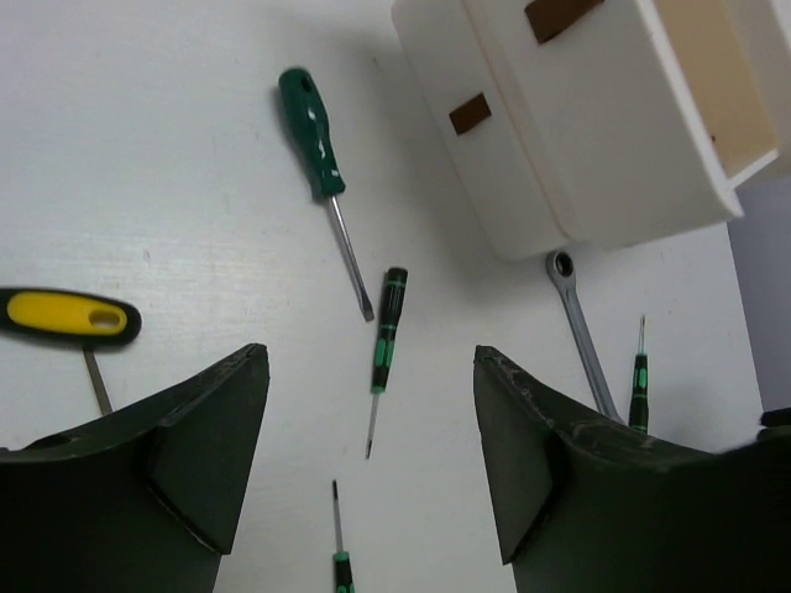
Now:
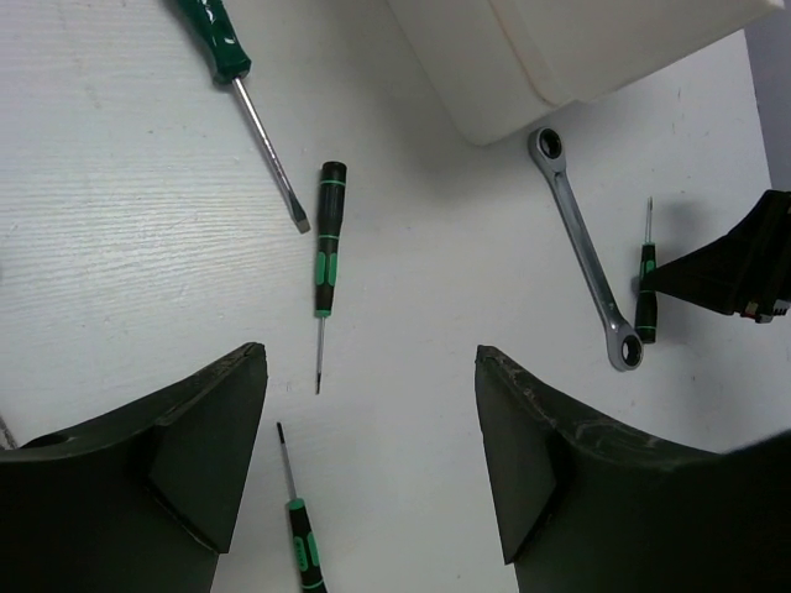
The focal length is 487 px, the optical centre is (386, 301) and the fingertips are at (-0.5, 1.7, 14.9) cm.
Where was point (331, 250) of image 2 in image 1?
[390, 338]
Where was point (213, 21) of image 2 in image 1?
[324, 157]
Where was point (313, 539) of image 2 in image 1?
[353, 588]
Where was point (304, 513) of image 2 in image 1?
[348, 565]
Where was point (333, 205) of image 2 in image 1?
[395, 302]
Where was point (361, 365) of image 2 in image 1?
[404, 437]
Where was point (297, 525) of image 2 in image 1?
[341, 576]
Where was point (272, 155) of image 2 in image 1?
[352, 257]
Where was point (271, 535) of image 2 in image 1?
[317, 583]
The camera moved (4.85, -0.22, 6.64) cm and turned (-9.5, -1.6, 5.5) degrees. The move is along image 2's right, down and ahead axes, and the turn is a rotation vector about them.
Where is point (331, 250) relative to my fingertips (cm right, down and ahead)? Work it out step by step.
In image 1: (390, 338)
Lens distortion: small
With the camera's turn undone = (390, 338) rotated by (9.5, 1.6, -5.5) degrees = (403, 256)
Shift in x = 403 - 331 = 72 px
Pixels from centre = 403 - 386 = 17 px
Depth = (focal length * move right - pixels from centre * move ahead) / shift = (487 * 4.85 - 17 * 6.64) / 72 = (2361.95 - 112.88) / 72 = 2249.07 / 72 = 31.2 cm
Right of the camera = (x - centre x) * depth / focal length = (331 - 386) * 31.2 / 487 = -3.5 cm
Down from the camera = (y - centre y) * depth / focal length = (250 - 301) * 31.2 / 487 = -3.3 cm
From the fingertips = (right, down, depth) - fingertips = (-3.5, -3.3, 31.2) - (-0.5, 1.7, 14.9) = (-3.0, -5.0, 16.3) cm
Between the fingers? no
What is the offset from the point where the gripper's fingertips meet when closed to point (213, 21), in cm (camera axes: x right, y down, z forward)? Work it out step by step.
In image 1: (324, 157)
Lens distortion: small
With the camera's turn undone = (324, 157) rotated by (9.5, 1.6, -5.5) degrees = (316, 71)
Shift in x = 316 - 213 = 103 px
Pixels from centre = 316 - 386 = -70 px
Depth = (focal length * move right - pixels from centre * move ahead) / shift = (487 * 4.85 - (-70) * 6.64) / 103 = (2361.95 - (-464.8)) / 103 = 2826.75 / 103 = 27.4 cm
Right of the camera ~ -9.9 cm
Down from the camera ~ -16.0 cm
From the fingertips = (right, down, depth) - fingertips = (-9.9, -16.0, 27.4) - (-0.5, 1.7, 14.9) = (-9.4, -17.7, 12.5) cm
Between the fingers? no
